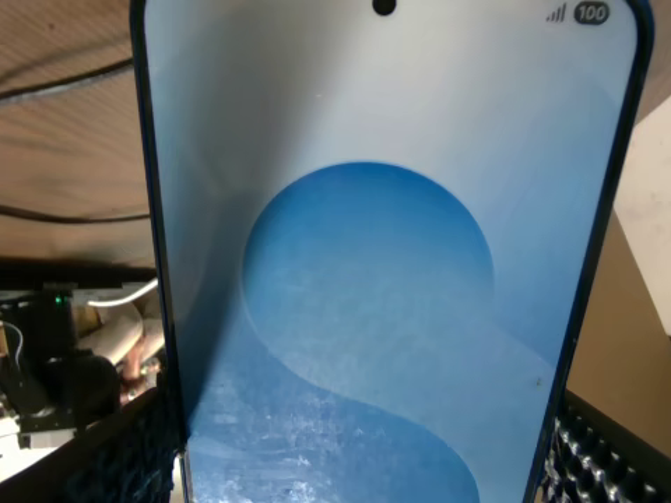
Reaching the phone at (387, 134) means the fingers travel 0.5 cm right, 5.8 cm up and 0.0 cm back.
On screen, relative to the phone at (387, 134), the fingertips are lower.
